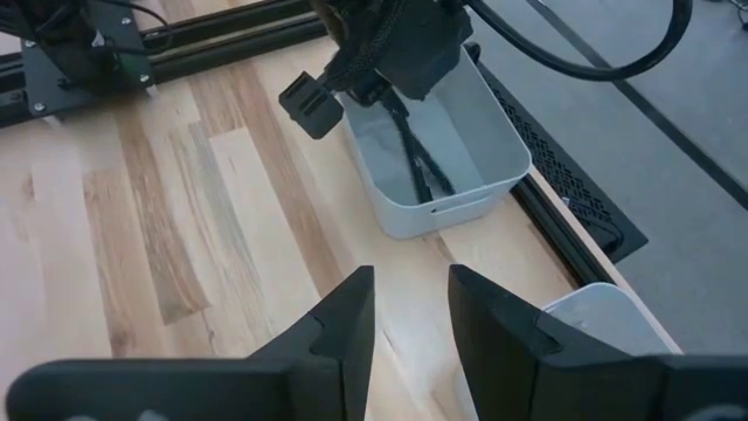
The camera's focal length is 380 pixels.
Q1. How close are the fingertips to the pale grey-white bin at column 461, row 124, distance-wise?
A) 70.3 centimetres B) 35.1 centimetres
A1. B

